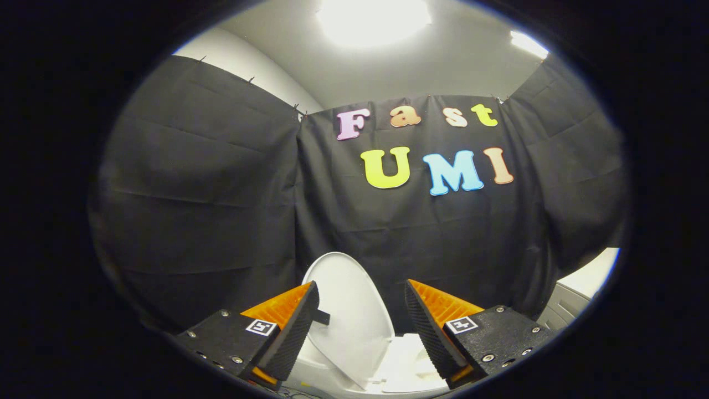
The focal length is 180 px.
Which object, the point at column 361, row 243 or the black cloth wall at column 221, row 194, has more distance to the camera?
In this photo, of the point at column 361, row 243 and the black cloth wall at column 221, row 194, the more distant one is the point at column 361, row 243.

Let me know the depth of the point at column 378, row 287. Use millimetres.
From where the picture was taken, the point at column 378, row 287 is about 984 mm away.

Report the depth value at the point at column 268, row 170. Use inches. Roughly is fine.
The distance from the camera to the point at column 268, row 170 is 39 in.

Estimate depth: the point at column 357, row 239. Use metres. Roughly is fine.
The distance from the camera to the point at column 357, row 239 is 1.05 m.

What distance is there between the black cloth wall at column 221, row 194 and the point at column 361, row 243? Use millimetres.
As the crow flies, the black cloth wall at column 221, row 194 to the point at column 361, row 243 is 831 mm.

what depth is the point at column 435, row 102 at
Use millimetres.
Seen from the camera, the point at column 435, row 102 lies at a depth of 1130 mm.

